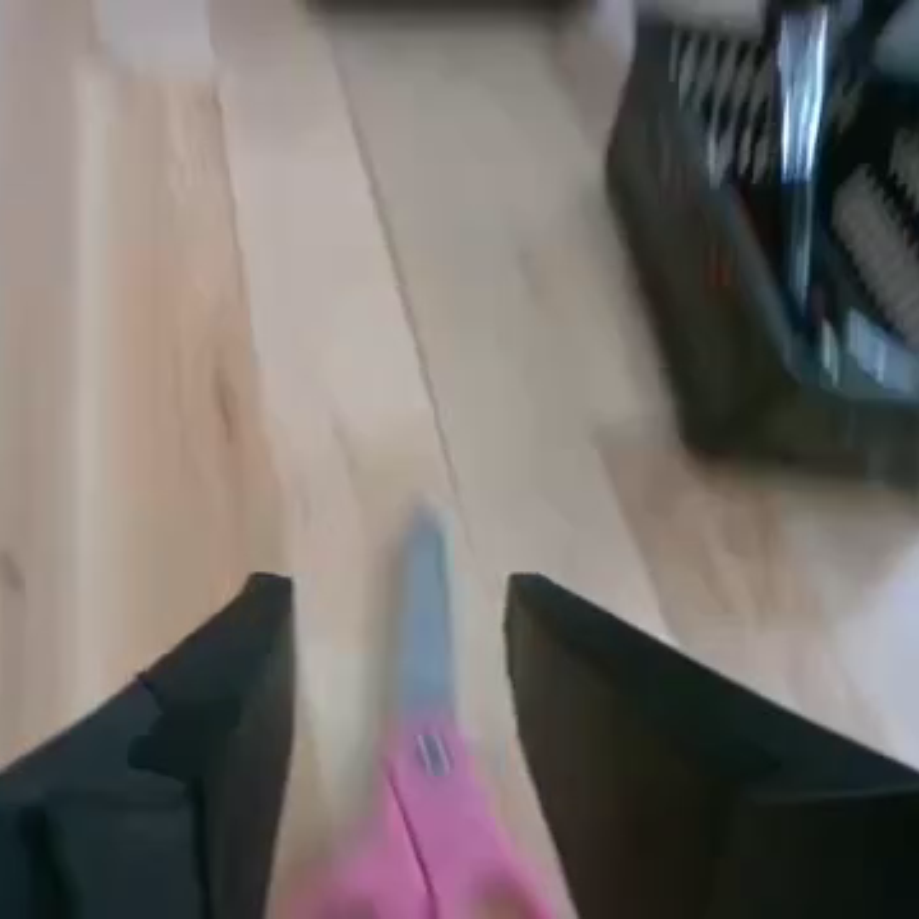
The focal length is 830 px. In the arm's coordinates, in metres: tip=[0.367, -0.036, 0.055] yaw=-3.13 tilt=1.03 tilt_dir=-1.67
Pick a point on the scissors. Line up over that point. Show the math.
Scissors: at (430, 866)
Where the gripper would land: (330, 774)
Gap right in the image ≈ 0.018 m
Gap up in the image ≈ -0.017 m
Image right, in the arm's axes = (cos(yaw), sin(yaw)) = (cos(-3.13), sin(-3.13)) = (-1.000, -0.012)
Image up, in the arm's axes = (-sin(yaw), cos(yaw)) = (0.012, -1.000)
Move = gap right · image right + gap up · image up = 0.018 · (-1.000, -0.012) + (-0.017) · (0.012, -1.000) = (-0.018, 0.017) m
Target = tip + move = (0.367, -0.036) + (-0.018, 0.017) = (0.349, -0.019) m
Distance to move = √((-0.018)² + 0.017²) = 0.025 m
Lined up to begin with (within 0.02 m)? 0.025 ≥ 0.02, so no
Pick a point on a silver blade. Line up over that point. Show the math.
Silver blade: at (425, 613)
Where the gripper would land: (330, 774)
Gap right in the image ≈ 0.021 m
Gap up in the image ≈ 0.036 m
Image right, in the arm's axes = (cos(yaw), sin(yaw)) = (cos(-3.13), sin(-3.13)) = (-1.000, -0.012)
Image up, in the arm's axes = (-sin(yaw), cos(yaw)) = (0.012, -1.000)
Move = gap right · image right + gap up · image up = 0.021 · (-1.000, -0.012) + 0.036 · (0.012, -1.000) = (-0.021, -0.036) m
Target = tip + move = (0.367, -0.036) + (-0.021, -0.036) = (0.346, -0.072) m
Distance to move = √((-0.021)² + (-0.036)²) = 0.042 m
Lined up to begin with (within 0.02 m)? 0.042 ≥ 0.02, so no
